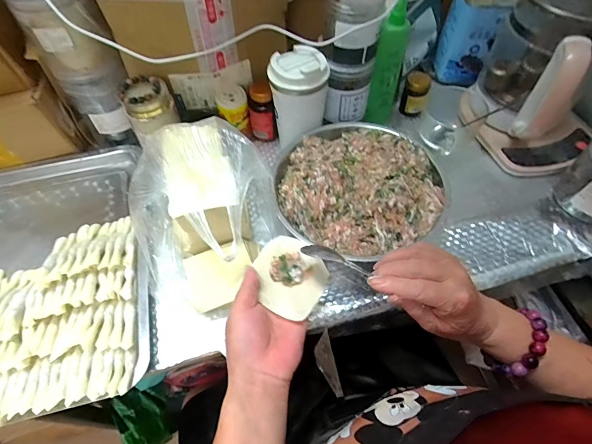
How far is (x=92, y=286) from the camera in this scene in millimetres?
452

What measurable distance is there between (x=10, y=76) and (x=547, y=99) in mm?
730

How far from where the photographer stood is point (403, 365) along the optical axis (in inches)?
24.70

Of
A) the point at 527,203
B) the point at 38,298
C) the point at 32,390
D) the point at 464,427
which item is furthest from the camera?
the point at 527,203

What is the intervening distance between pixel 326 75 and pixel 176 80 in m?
0.232

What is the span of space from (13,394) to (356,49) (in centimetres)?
59.0

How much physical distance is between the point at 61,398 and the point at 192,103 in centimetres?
44.5

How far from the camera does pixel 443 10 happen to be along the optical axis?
643 millimetres

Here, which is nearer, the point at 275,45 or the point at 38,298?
the point at 38,298

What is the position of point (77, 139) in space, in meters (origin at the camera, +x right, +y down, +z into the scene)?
(-0.355, -0.135, 0.584)

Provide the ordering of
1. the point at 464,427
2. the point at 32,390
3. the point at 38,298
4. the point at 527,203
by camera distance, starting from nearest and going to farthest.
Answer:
the point at 464,427, the point at 32,390, the point at 38,298, the point at 527,203

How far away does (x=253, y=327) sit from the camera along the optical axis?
33.1 cm

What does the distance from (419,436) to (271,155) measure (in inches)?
18.10

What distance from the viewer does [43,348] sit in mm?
411

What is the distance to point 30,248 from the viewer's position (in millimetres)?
539

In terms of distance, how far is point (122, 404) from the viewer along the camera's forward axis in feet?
2.569

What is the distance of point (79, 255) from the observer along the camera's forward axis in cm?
48.1

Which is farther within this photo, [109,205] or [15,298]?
[109,205]

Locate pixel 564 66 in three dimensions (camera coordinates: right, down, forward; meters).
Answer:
(0.321, -0.186, 0.431)

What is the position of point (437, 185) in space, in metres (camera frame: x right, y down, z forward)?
(0.189, -0.049, 0.481)

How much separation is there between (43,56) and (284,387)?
522 millimetres

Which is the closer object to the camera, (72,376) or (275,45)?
(72,376)

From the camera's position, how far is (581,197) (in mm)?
500
